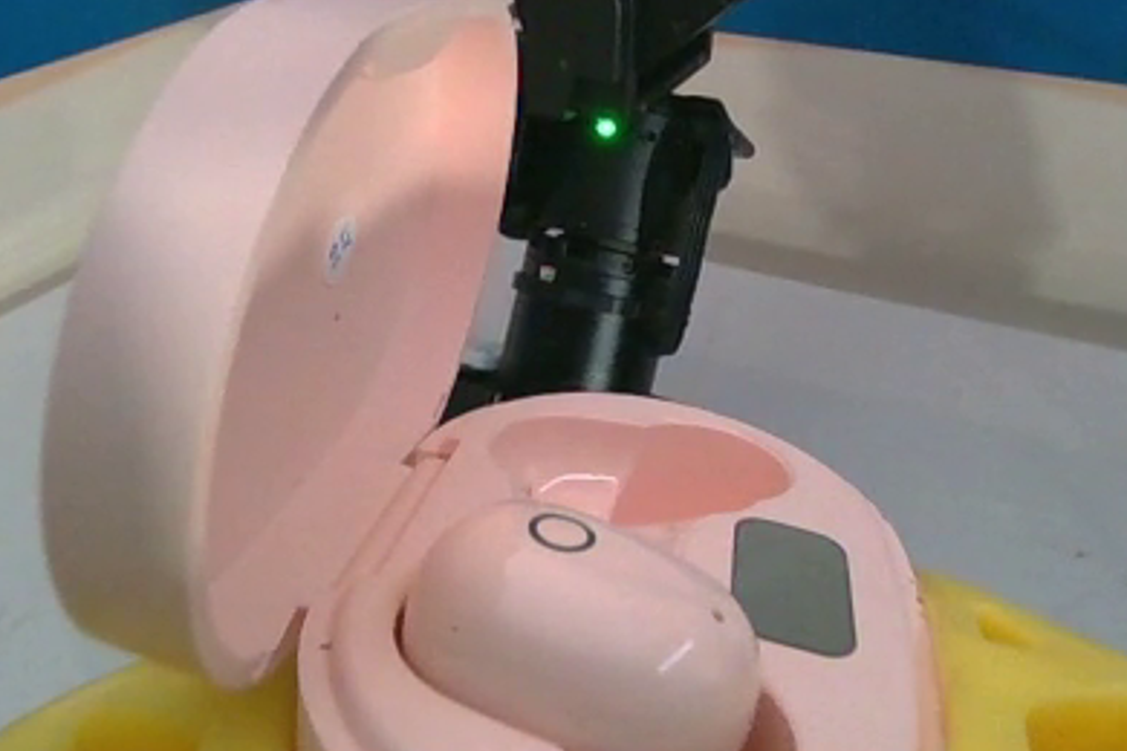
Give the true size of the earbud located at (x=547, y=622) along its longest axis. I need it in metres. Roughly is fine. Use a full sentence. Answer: The physical length of the earbud located at (x=547, y=622) comes to roughly 0.02 metres.
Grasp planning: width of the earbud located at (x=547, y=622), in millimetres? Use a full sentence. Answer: A gripper closing on the earbud located at (x=547, y=622) needs an opening of about 12 millimetres.
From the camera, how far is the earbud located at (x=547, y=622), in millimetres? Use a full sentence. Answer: The depth of the earbud located at (x=547, y=622) is 61 millimetres.
